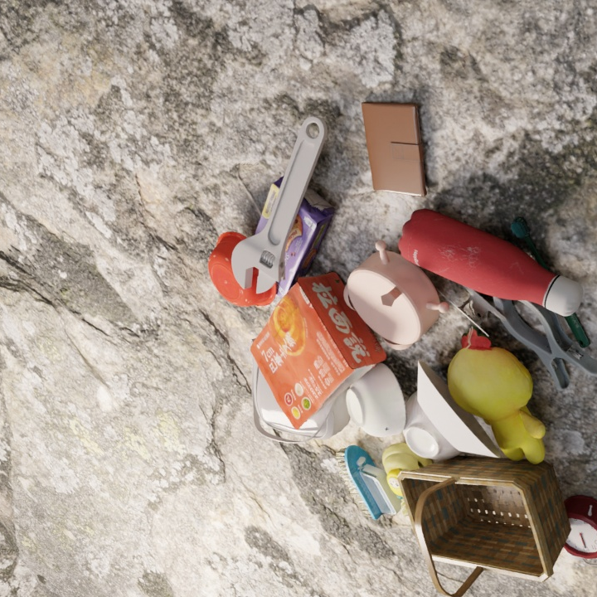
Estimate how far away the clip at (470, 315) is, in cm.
102.0
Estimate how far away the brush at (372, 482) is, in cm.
130.3
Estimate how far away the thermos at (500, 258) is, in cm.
94.5
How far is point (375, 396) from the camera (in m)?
1.13
